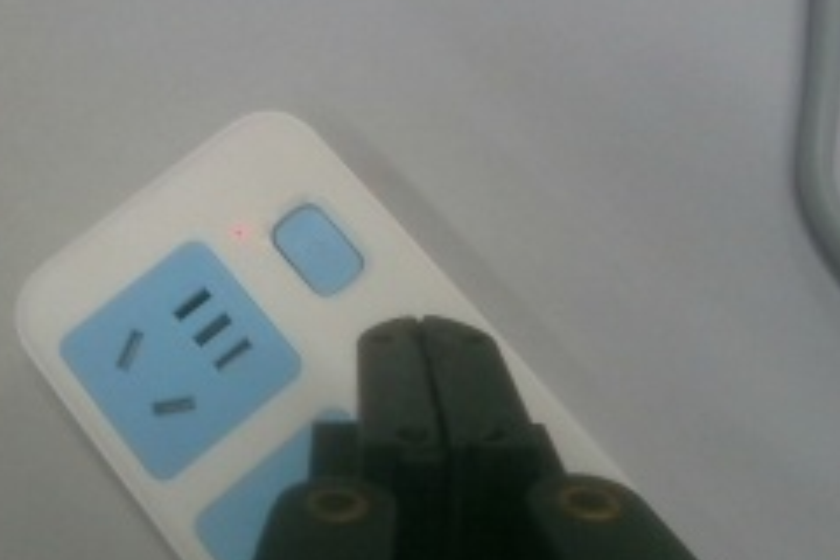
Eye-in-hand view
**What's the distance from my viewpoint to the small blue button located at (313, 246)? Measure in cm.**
Somewhere near 14.5 centimeters.

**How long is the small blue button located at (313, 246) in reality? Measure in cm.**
close to 1.8 centimeters

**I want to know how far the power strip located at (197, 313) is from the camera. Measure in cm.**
Estimated at 14.3 centimeters.

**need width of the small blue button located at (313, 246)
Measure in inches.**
0.4 inches or so.

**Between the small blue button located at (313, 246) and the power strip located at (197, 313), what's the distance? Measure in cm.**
I get 2.5 centimeters.

